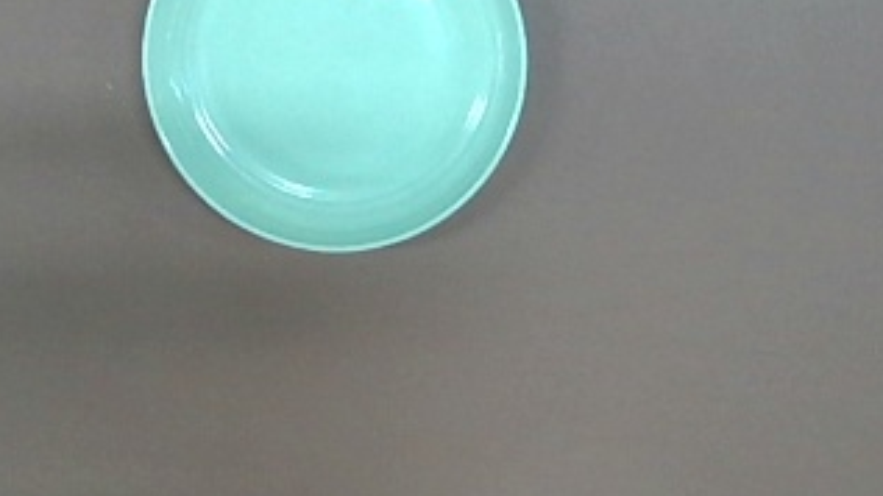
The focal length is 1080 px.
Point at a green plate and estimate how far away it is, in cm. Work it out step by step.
Location: (335, 20)
Opposite edges: (143, 59), (525, 59)
Apparent size = 525 - 143 = 382 px
True size ≈ 19.7 cm
Depth = focal length × true size / apparent size = 1080 × 19.7 / 382 = 55.7 cm
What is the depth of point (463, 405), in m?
0.61
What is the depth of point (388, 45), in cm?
57.3
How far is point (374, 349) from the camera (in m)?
0.60
